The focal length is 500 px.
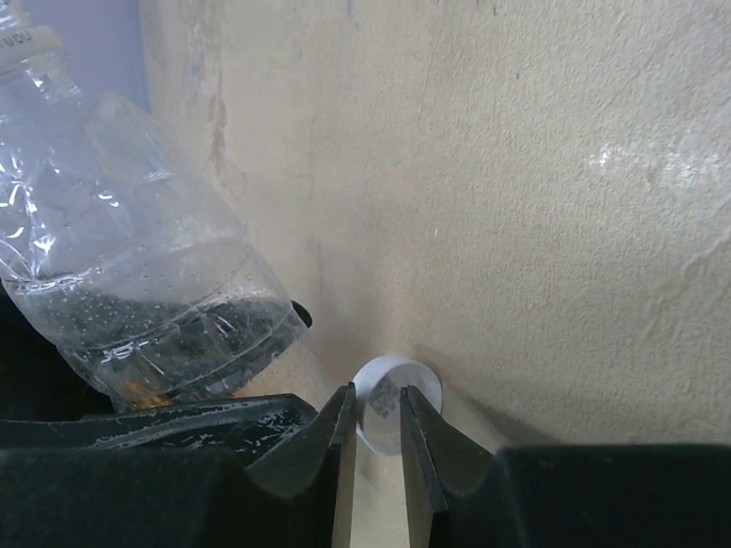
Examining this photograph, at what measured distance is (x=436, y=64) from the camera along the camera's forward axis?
141mm

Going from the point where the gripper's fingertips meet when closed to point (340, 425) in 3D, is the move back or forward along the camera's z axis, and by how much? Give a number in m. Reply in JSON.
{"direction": "back", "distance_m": 0.040}

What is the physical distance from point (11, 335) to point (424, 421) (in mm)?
172

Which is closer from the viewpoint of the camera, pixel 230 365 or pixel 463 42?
pixel 463 42

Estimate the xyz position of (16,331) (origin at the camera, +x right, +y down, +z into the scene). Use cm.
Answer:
(-13.5, 2.2, 19.6)

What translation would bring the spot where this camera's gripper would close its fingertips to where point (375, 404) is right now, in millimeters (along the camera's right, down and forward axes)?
(-1, 2, 5)

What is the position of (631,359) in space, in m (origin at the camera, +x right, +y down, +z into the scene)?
(0.056, 0.018, 0.101)

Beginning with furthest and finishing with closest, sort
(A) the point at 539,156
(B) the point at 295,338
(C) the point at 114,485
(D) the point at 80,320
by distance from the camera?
(B) the point at 295,338 → (D) the point at 80,320 → (A) the point at 539,156 → (C) the point at 114,485

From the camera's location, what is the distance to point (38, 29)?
12.6 centimetres

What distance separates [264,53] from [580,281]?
0.687ft

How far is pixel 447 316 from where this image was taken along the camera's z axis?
0.504ft

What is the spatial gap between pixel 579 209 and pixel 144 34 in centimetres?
58.3

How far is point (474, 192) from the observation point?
135mm

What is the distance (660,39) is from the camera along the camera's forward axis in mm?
88

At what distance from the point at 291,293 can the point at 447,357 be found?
130mm

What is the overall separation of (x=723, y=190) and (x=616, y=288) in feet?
0.092

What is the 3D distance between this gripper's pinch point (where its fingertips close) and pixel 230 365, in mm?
52

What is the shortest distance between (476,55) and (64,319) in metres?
0.130

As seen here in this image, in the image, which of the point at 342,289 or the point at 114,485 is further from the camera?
the point at 342,289

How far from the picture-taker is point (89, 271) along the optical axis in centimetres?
13.1

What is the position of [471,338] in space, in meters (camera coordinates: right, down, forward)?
(0.031, 0.019, 0.145)

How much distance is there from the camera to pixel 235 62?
294 mm

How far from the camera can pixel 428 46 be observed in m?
0.144

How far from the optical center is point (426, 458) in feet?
0.278

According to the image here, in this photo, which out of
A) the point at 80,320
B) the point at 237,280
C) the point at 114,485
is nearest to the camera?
the point at 114,485

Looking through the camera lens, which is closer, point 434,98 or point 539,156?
point 539,156

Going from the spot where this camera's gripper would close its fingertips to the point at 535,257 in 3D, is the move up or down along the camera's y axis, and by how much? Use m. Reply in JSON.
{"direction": "up", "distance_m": 0.042}
